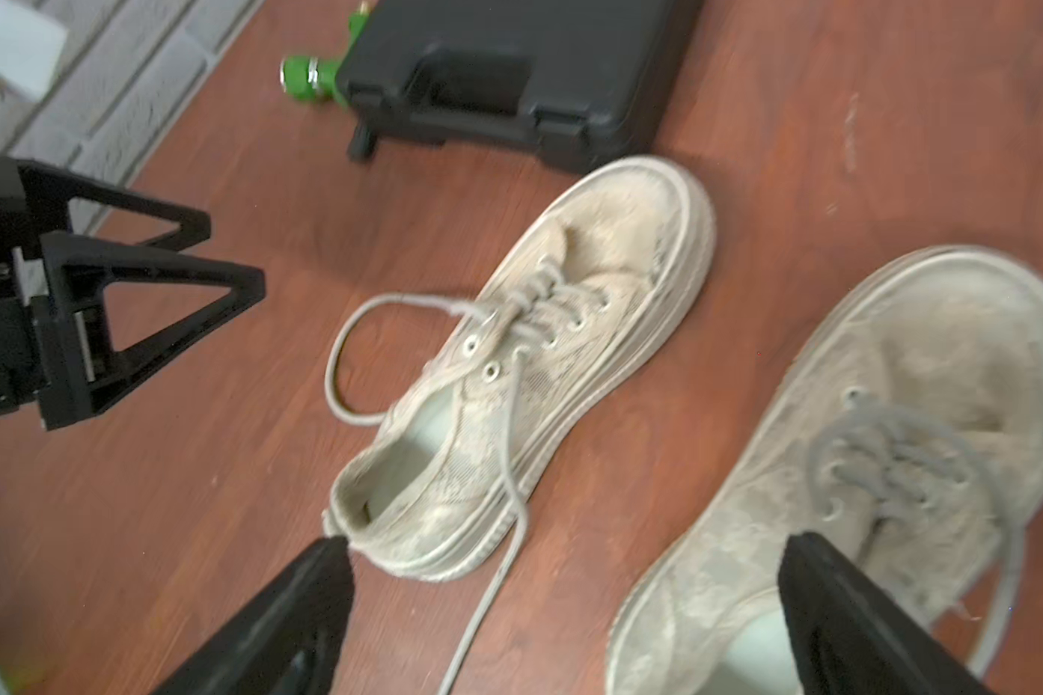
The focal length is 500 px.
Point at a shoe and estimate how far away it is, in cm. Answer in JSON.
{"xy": [910, 445], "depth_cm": 19.0}
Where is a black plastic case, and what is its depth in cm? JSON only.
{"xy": [521, 43], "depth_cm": 31.3}
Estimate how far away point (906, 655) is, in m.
0.065
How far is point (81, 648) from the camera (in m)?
0.325
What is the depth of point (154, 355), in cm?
23.9
